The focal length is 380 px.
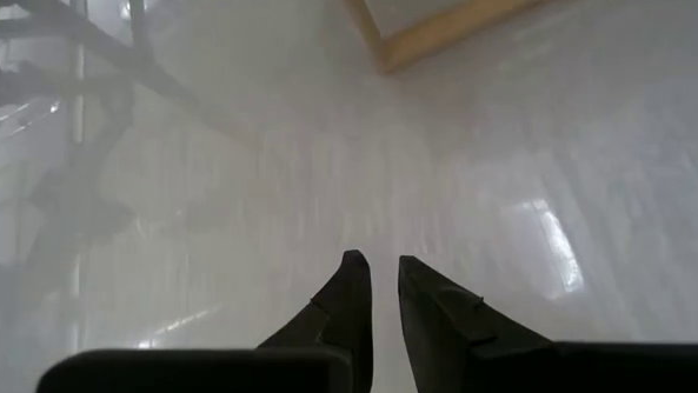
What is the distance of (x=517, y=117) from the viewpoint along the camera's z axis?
209 mm

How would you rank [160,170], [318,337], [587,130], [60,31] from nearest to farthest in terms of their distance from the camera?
[318,337], [587,130], [160,170], [60,31]

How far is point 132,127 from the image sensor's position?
32.4 cm

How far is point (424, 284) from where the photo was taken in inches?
3.29

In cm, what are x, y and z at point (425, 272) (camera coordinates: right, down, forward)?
(1.9, 1.9, 9.2)

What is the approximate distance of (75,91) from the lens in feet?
1.215

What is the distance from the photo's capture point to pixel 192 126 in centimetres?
29.7

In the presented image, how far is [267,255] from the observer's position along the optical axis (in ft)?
0.788

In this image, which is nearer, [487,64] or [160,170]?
[487,64]

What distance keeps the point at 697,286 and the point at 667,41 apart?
0.122 meters

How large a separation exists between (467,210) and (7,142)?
1.515 feet

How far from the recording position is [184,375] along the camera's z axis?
3.4cm

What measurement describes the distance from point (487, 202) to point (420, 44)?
105 millimetres

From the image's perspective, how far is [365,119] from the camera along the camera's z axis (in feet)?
0.798

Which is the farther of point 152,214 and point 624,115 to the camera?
point 152,214

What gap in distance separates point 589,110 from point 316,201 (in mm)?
159

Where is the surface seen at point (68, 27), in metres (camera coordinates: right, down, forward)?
(-0.303, -0.183, 0.409)

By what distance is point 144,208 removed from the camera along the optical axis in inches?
11.46

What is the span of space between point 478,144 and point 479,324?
0.163 m

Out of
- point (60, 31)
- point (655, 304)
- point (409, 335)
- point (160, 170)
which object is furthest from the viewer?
point (60, 31)

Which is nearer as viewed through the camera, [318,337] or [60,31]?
[318,337]

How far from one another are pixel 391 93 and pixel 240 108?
0.116m

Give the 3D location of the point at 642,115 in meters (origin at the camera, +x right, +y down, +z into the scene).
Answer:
(0.145, -0.040, 0.187)
